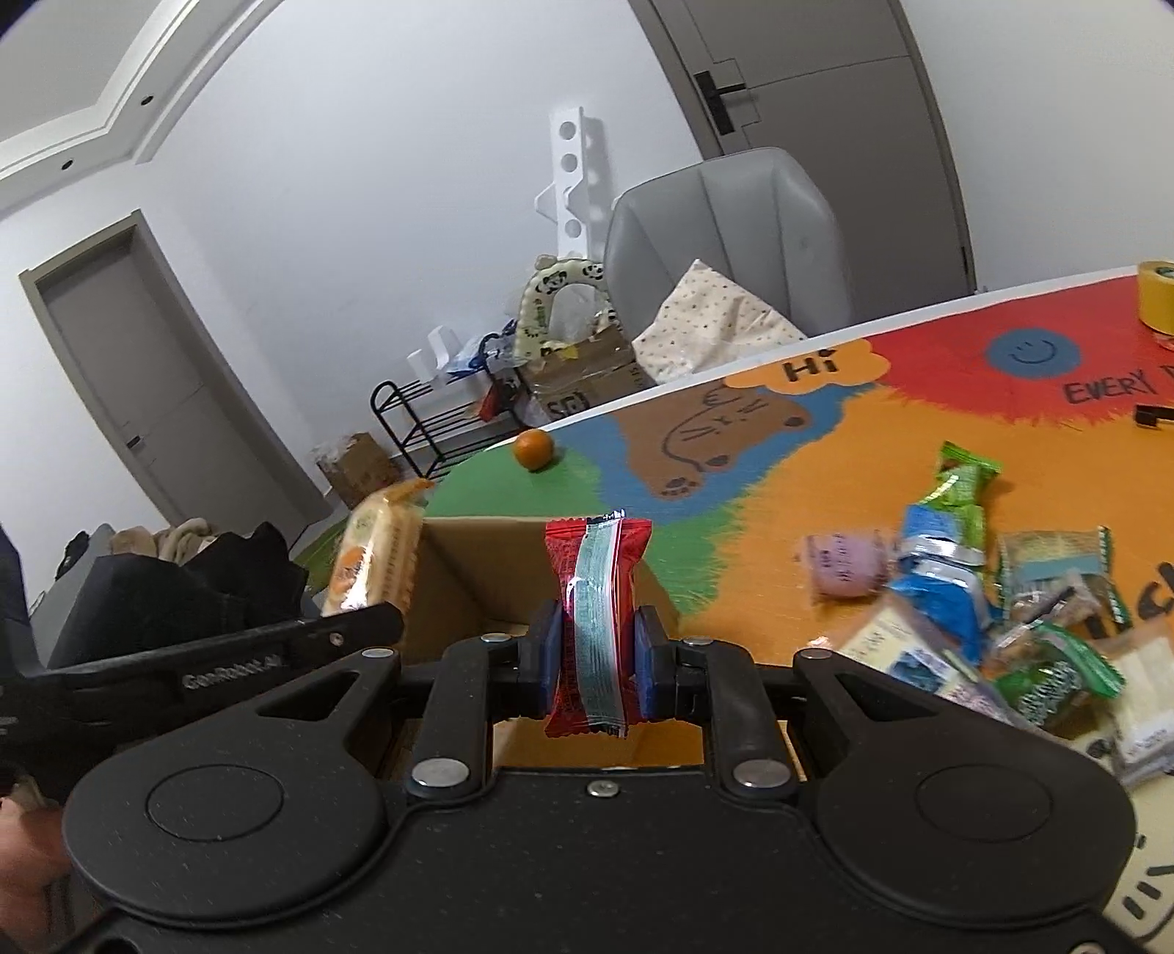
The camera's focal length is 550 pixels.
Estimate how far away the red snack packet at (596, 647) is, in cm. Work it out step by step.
Physical size ≈ 5.4 cm
Endpoints: (596, 731), (598, 517)
Apparent size = sqrt((598 - 596)^2 + (731 - 517)^2) = 214 px
Depth = focal length * physical size / apparent size = 550 * 5.4 / 214 = 13.9 cm
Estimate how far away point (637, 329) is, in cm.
104.6
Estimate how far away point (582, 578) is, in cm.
12.7
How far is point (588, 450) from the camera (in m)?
0.546
